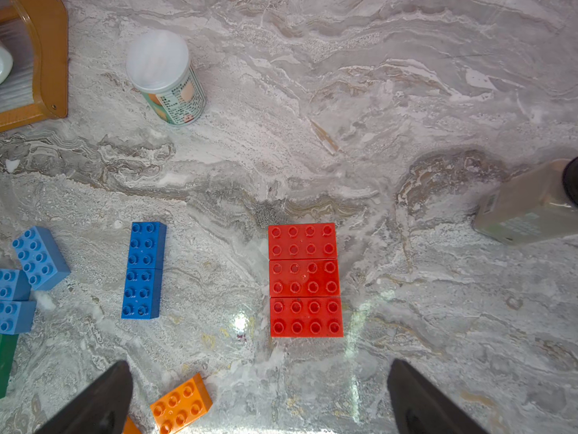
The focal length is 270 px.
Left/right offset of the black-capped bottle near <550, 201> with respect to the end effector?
Roughly 21.1 centimetres right.

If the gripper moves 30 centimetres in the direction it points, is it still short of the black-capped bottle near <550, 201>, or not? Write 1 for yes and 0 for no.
0

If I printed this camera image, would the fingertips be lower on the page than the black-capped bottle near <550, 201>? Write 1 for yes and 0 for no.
1.

